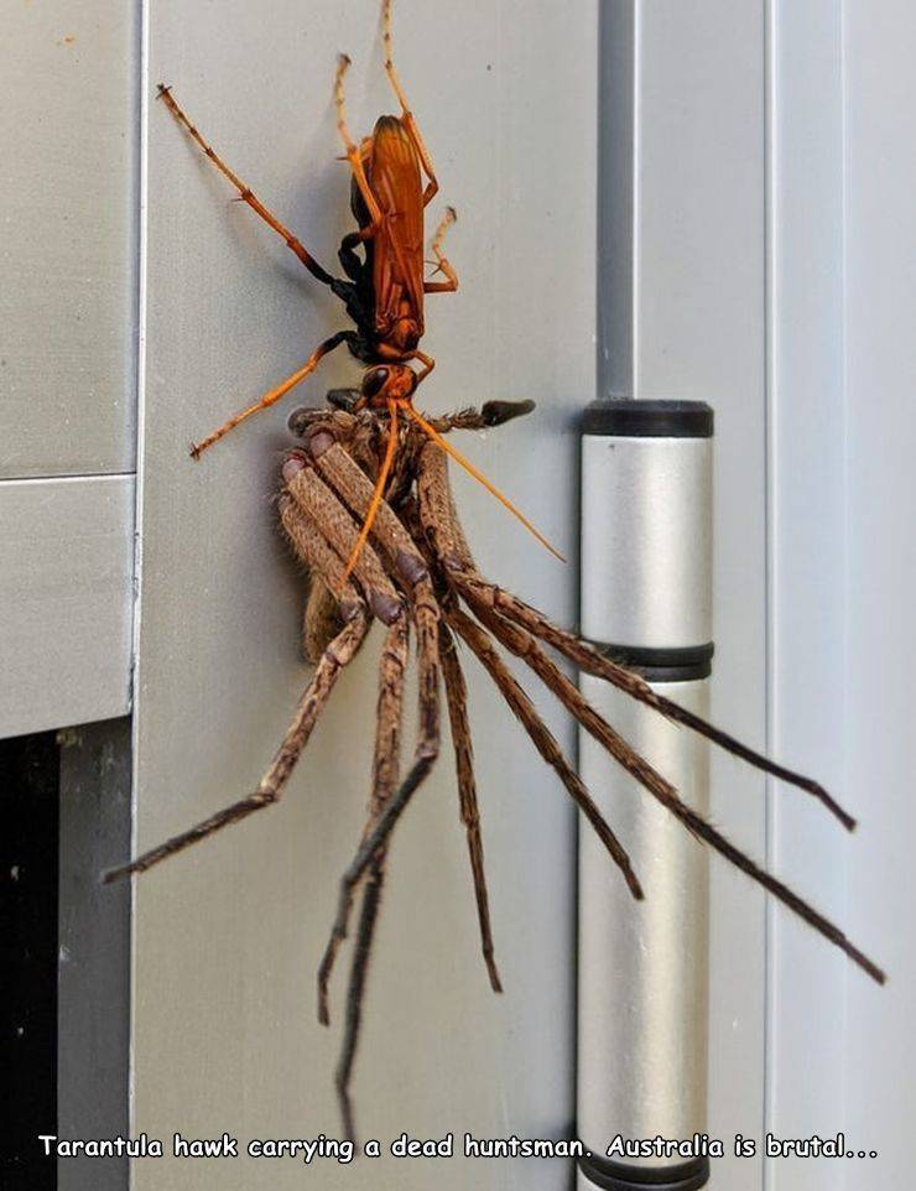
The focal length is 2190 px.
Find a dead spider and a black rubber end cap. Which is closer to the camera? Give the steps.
Dead spider: pixel (441, 613), depth ≈ 26.0 cm
Black rubber end cap: pixel (648, 419), depth ≈ 30.1 cm
Comparison: 26.0 < 30.1
Closer: dead spider
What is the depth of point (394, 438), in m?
0.260
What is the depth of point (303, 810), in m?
0.260
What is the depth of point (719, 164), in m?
0.315
